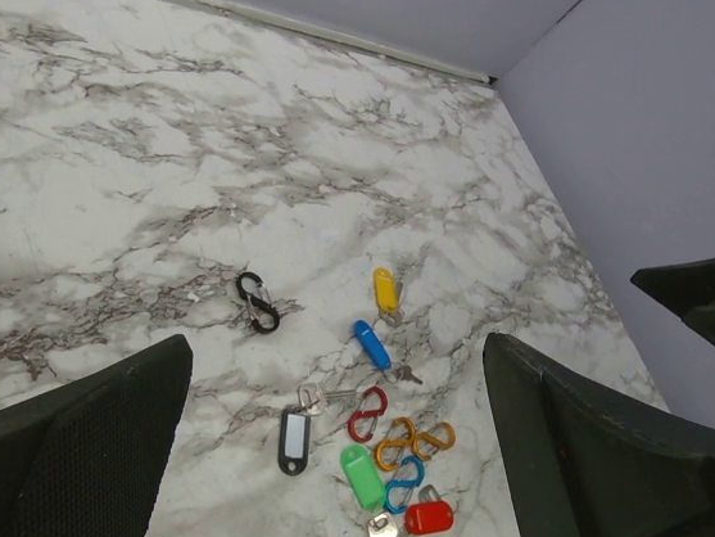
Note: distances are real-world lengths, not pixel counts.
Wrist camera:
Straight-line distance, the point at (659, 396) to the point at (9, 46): 33 in.
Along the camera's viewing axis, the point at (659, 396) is 28 in out.
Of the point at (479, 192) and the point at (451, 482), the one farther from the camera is the point at (479, 192).
